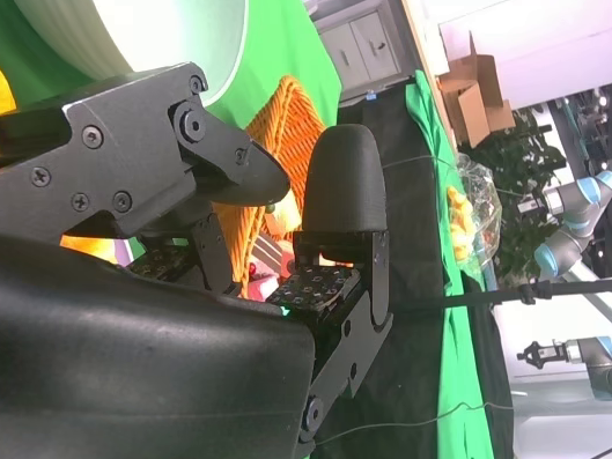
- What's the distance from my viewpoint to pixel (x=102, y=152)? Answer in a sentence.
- Its depth is about 0.07 m.
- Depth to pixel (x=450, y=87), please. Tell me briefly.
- Estimated at 2.38 m.
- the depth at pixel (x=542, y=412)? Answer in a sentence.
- It's 1.47 m away.
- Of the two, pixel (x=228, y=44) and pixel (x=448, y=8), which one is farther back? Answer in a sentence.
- It would be pixel (x=448, y=8).
